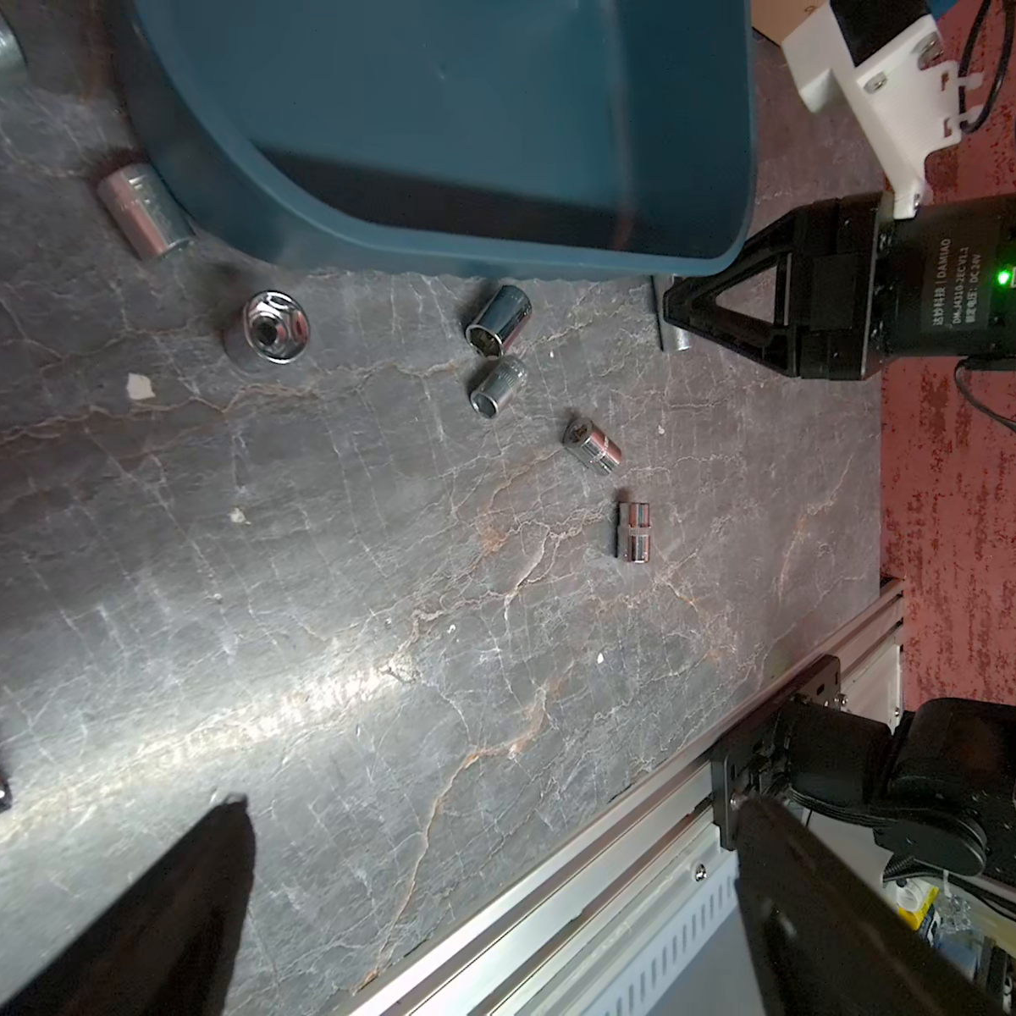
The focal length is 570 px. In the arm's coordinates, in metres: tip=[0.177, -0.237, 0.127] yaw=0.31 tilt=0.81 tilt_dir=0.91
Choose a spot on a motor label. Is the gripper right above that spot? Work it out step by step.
Motor label: pixel (941, 282)
Spot straight below the gripper: (251, 657)
Offset right in the picture ≈ 0.216 m
Offset up in the picture ≈ 0.125 m
Picture right, in the arm's axes = (cos(yaw), sin(yaw)) = (cos(0.31), sin(0.31)) = (0.952, 0.305)
Picture up, in the arm's axes = (-sin(yaw), cos(yaw)) = (-0.305, 0.952)
Move = offset right × picture right + offset up × picture up = 0.216 × (0.952, 0.305) + 0.125 × (-0.305, 0.952) = (0.168, 0.185) m
New position = tip + move = (0.177, -0.237) + (0.168, 0.185) = (0.345, -0.052) m
Length of the move = √(0.168² + 0.185²) = 0.250 m
Lined up (within 0.02 m)? 0.250 ≥ 0.02, so no
